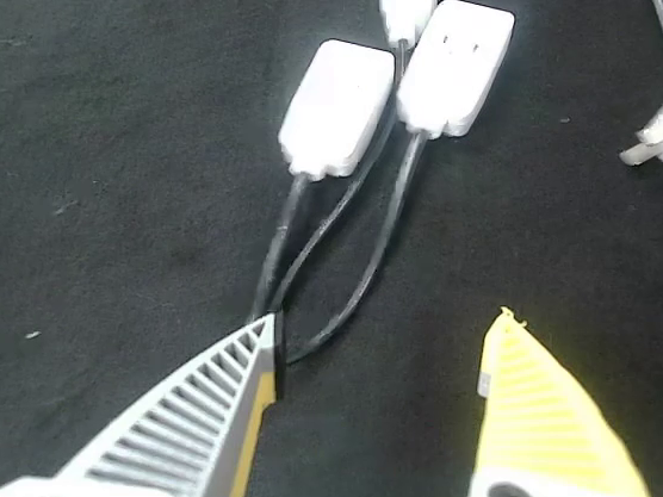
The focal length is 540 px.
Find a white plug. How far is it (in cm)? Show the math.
Position in the image: (460, 50)
Endpoints: (424, 132), (480, 7)
Span in pixels = sqrt((480 - 424)^2 + (132 - 7)^2) = 137 px
Actual span: about 5.3 cm
Depth = focal length * actual span / span in pixels = 540 * 5.3 / 137 = 20.9 cm
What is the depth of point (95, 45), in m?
0.251
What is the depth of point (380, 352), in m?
0.184
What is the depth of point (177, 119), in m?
0.230
